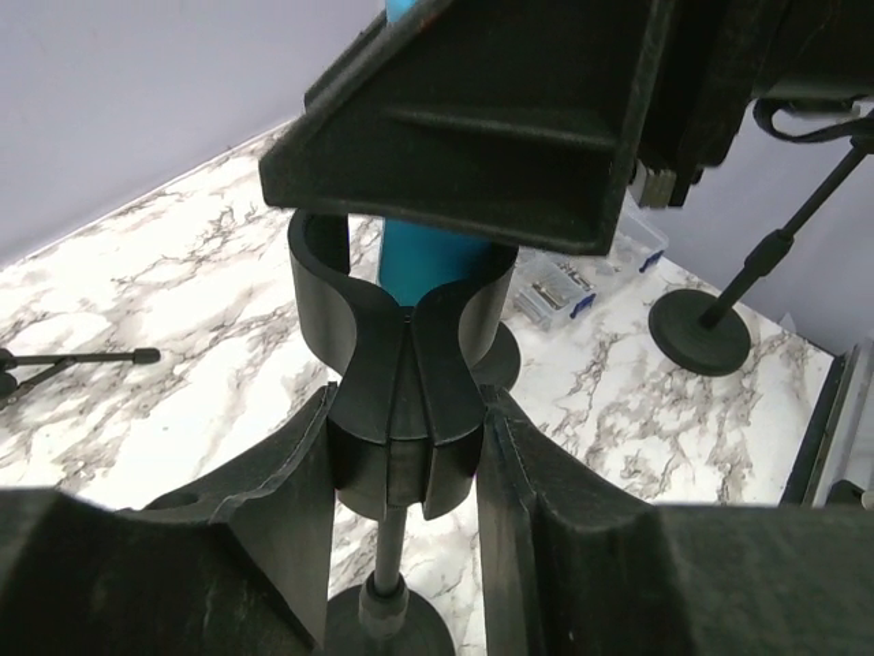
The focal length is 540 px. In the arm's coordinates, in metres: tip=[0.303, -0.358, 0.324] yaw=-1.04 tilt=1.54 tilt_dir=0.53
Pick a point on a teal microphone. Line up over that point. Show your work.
Teal microphone: pixel (433, 267)
Going straight down, the gripper lands at: (417, 401)
Gap right in the image ≈ 0.003 m
Gap up in the image ≈ 0.040 m
Image right, in the arm's axes = (cos(yaw), sin(yaw)) = (cos(-1.04), sin(-1.04)) = (0.506, -0.862)
Image up, in the arm's axes = (-sin(yaw), cos(yaw)) = (0.862, 0.506)
Move = gap right × image right + gap up × image up = 0.003 × (0.506, -0.862) + 0.040 × (0.862, 0.506) = (0.036, 0.018) m
Target = tip + move = (0.303, -0.358) + (0.036, 0.018) = (0.339, -0.340) m
Length of the move = √(0.036² + 0.018²) = 0.040 m
Already lined up (within 0.02 m)? 0.040 ≥ 0.02, so no
